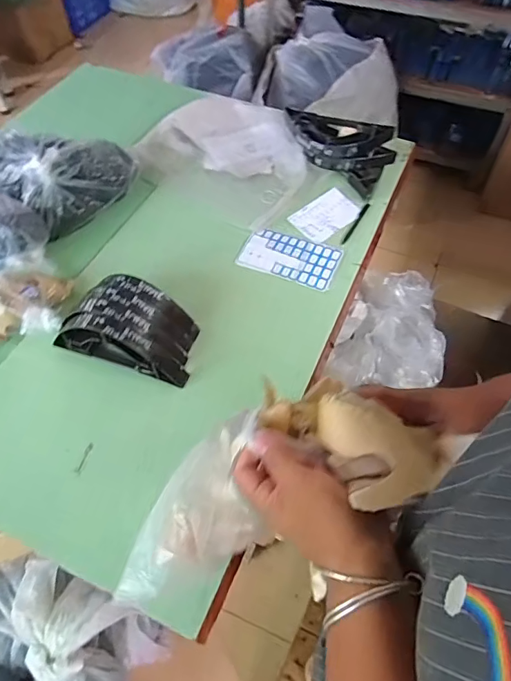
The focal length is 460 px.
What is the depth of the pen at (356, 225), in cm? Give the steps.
Edges: (368, 202), (342, 244)
Real size across the view ≈ 11.2 cm
Size in the image = √((368 − 342)² + (244 − 202)²) = 49 px
Distance from the camera = focal length × real size ÷ size in the image = 460 × 11.2 ÷ 49 = 105.1 cm
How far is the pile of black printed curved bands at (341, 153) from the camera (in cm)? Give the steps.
Edges: (296, 136), (396, 153)
Real size across the view ≈ 24.5 cm
Size in the image = √((396 − 296)² + (153 − 136)²) = 101 px
Distance from the camera = focal length × real size ÷ size in the image = 460 × 24.5 ÷ 101 = 111.6 cm
